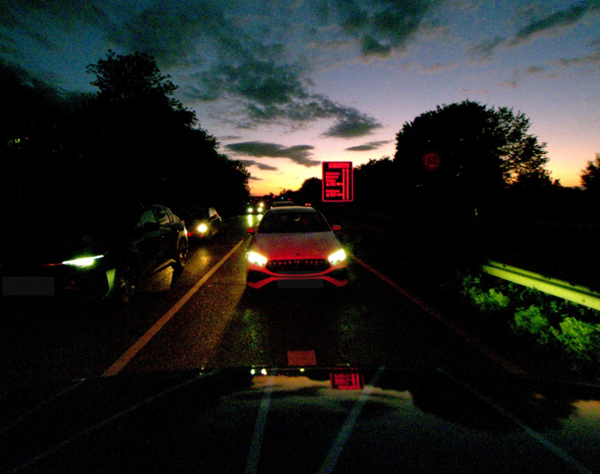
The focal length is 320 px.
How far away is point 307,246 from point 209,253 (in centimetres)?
607

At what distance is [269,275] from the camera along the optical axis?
5.07 m

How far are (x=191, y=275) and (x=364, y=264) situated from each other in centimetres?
436

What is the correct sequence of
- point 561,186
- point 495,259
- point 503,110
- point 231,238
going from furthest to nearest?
point 561,186 → point 503,110 → point 231,238 → point 495,259

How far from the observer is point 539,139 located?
3094 centimetres

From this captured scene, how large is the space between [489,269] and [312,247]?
2610mm

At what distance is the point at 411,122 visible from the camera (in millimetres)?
37612

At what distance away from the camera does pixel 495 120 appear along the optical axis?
1157 inches

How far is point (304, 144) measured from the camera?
83.4ft

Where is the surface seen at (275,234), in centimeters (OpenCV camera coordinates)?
(-67, -8, 805)

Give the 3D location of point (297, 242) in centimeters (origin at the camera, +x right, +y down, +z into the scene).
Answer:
(-8, 9, 601)

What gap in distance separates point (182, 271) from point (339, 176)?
20.3m

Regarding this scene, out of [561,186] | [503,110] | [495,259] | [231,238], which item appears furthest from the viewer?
[561,186]

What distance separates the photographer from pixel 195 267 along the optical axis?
8.55m

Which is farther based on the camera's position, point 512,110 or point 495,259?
point 512,110

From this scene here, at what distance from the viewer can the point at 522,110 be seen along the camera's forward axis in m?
29.4

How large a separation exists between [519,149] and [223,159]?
46866mm

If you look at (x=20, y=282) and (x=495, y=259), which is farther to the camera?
(x=495, y=259)

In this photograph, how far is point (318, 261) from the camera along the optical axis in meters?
5.17

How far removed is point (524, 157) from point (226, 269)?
30.0m

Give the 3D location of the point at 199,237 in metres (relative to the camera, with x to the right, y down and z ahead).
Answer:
(-3.97, 0.03, 12.24)

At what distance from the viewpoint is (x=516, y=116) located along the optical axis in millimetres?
30357
